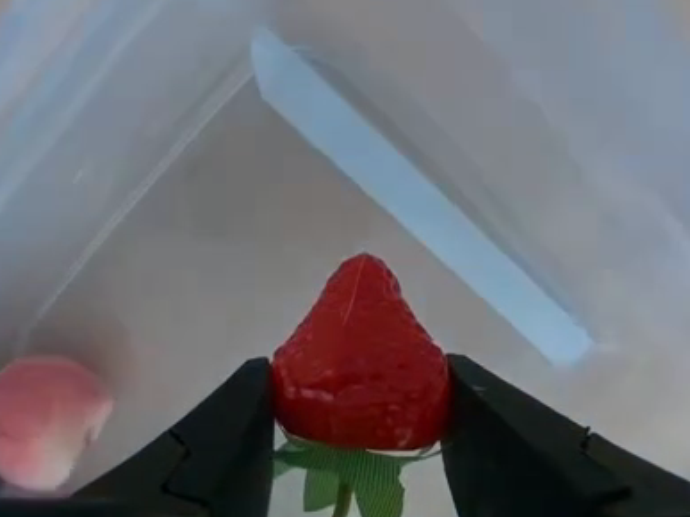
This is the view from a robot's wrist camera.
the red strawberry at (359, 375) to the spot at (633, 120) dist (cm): 9.8
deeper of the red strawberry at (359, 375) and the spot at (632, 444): spot at (632, 444)
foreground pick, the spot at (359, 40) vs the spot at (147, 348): spot at (359, 40)
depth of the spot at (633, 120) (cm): 14.4
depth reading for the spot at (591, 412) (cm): 17.8
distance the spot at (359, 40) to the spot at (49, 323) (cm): 10.2
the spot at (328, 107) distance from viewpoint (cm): 13.1
